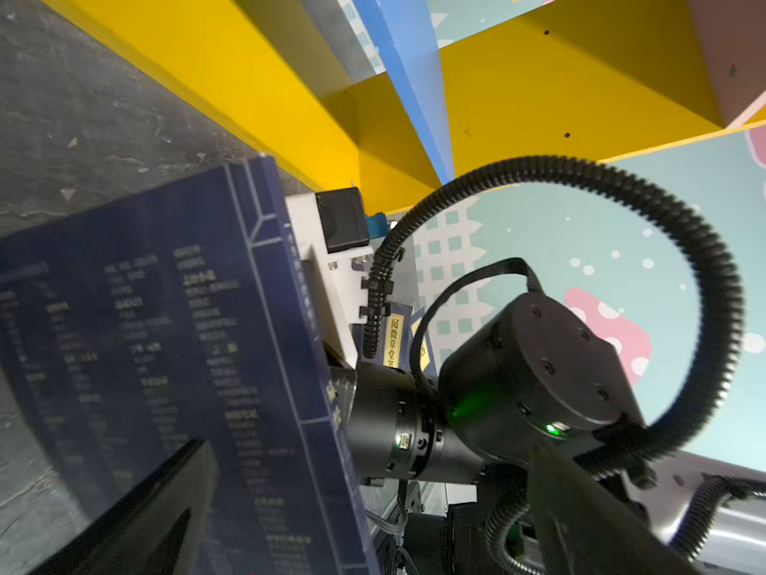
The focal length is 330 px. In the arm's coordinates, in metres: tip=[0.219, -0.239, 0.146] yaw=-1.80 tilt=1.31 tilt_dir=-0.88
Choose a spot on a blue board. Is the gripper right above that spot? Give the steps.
Blue board: pixel (144, 304)
Spot straight below the gripper: (86, 451)
Error right in the image ≈ -0.038 m (measured in the arm's xy plane; from this camera angle, the point appears right of the landing spot)
Error up in the image ≈ 0.041 m
Image right, in the arm's axes = (cos(yaw), sin(yaw)) = (cos(-1.80), sin(-1.80)) = (-0.227, -0.974)
Image up, in the arm's axes = (-sin(yaw), cos(yaw)) = (0.974, -0.227)
Move = error right × image right + error up × image up = -0.038 × (-0.227, -0.974) + 0.041 × (0.974, -0.227) = (0.049, 0.028) m
New position = tip + move = (0.219, -0.239) + (0.049, 0.028) = (0.268, -0.211) m
Distance to move = √(0.049² + 0.028²) = 0.056 m
Lined up (within 0.02 m)? 0.056 ≥ 0.02, so no
